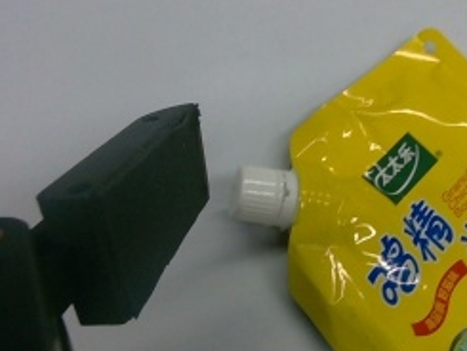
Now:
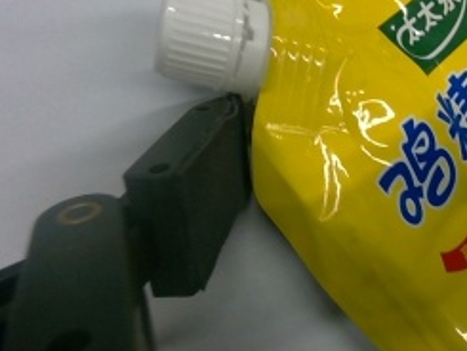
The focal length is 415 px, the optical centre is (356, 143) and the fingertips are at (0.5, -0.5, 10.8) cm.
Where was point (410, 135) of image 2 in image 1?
[386, 246]
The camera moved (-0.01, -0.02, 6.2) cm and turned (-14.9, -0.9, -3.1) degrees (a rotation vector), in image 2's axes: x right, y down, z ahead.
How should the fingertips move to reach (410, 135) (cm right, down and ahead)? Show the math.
Match in image 1: (386, 246)
Lens distortion: small
Without the rotation = (386, 246) rotated by (14.9, 0.9, 3.1) degrees = (389, 138)
Shift in x = 389 - 410 = -21 px
Pixels from centre = 389 - 356 = 33 px
Depth = (focal length * move right - pixels from centre * move ahead) / shift = (415 * (-0.01) - 33 * 6.2) / (-21) = (-4.15 - 204.6) / (-21) = -208.75 / (-21) = 9.9 cm
Right of the camera = (x - centre x) * depth / focal length = (410 - 356) * 9.9 / 415 = 1.3 cm
Down from the camera = (y - centre y) * depth / focal length = (135 - 143) * 9.9 / 415 = -0.2 cm
Offset = (right, down, depth) - fingertips = (1.3, -0.2, 9.9) - (0.5, -0.5, 10.8) = (0.8, 0.3, -0.9) cm
Is that point where the fingertips would close? yes
